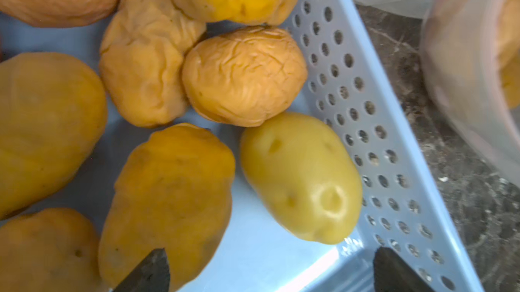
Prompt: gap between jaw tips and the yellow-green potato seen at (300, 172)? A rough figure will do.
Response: 61 millimetres

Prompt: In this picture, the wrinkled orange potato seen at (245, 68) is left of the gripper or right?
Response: left

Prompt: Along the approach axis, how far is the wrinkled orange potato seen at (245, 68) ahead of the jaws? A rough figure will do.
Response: 70 millimetres

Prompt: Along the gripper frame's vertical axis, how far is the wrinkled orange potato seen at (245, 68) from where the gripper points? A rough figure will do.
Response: 49 millimetres up

